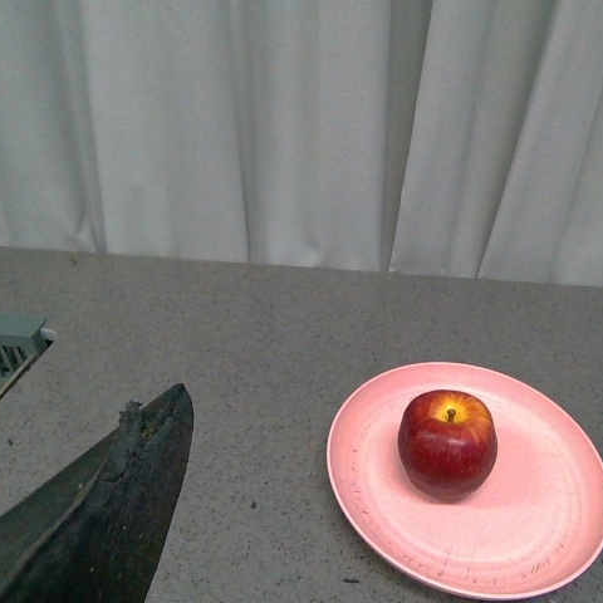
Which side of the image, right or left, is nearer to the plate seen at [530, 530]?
Right
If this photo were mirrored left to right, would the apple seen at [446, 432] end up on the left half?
Yes
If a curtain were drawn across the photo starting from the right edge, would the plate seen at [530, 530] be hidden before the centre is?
Yes
